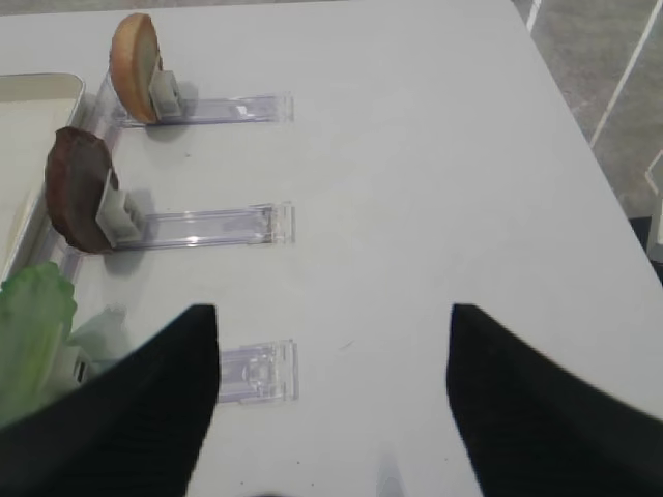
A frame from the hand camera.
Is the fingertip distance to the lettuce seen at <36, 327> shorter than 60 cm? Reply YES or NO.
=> YES.
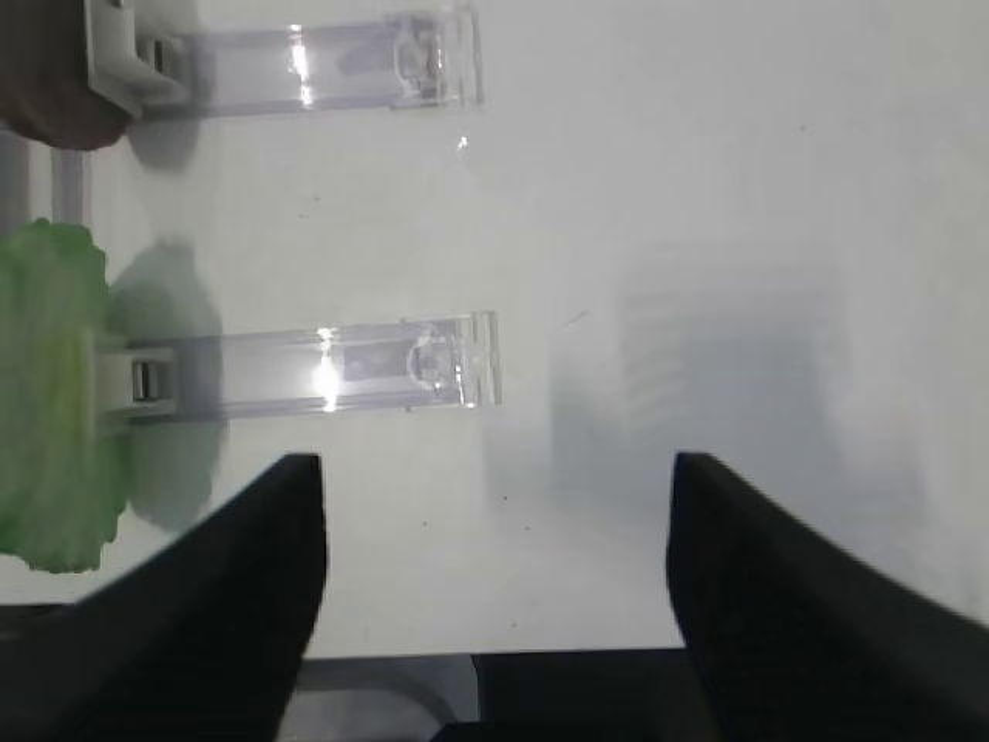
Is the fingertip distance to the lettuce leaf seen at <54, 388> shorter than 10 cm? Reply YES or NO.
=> NO.
